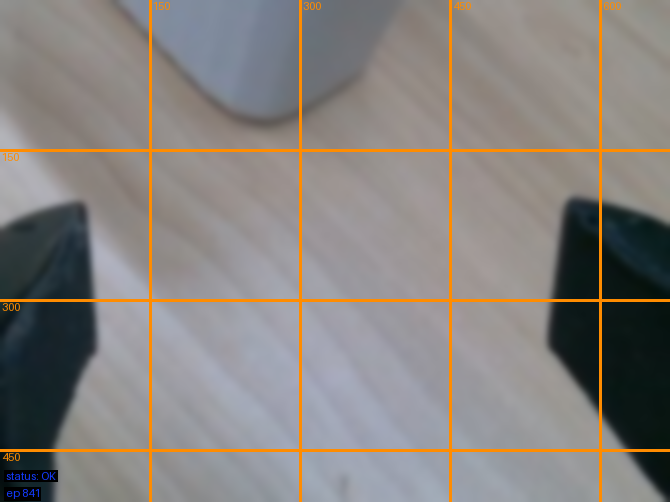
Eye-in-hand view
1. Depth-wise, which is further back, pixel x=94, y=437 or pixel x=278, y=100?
pixel x=278, y=100
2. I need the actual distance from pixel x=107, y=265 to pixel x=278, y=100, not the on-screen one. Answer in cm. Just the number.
7.2
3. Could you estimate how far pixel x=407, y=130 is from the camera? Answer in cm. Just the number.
25.0
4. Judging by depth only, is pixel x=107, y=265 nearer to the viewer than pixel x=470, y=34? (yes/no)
yes
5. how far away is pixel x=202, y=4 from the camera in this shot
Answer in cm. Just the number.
19.6
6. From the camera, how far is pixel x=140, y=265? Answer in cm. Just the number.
19.5
